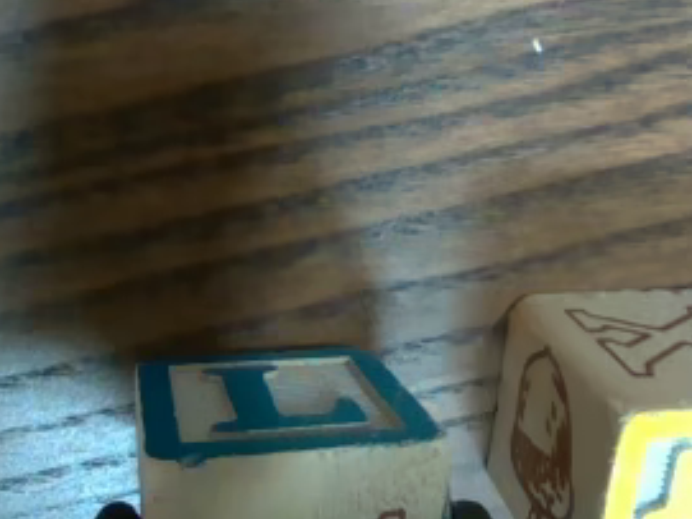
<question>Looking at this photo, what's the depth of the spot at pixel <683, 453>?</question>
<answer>Approximately 0.091 metres</answer>
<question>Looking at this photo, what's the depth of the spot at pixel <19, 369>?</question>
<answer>Approximately 0.104 metres</answer>
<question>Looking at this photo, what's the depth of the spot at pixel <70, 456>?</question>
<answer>Approximately 0.111 metres</answer>
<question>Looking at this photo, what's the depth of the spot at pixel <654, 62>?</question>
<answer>Approximately 0.106 metres</answer>
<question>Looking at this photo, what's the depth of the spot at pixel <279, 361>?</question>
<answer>Approximately 0.104 metres</answer>
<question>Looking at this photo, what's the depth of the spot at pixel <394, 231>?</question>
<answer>Approximately 0.108 metres</answer>
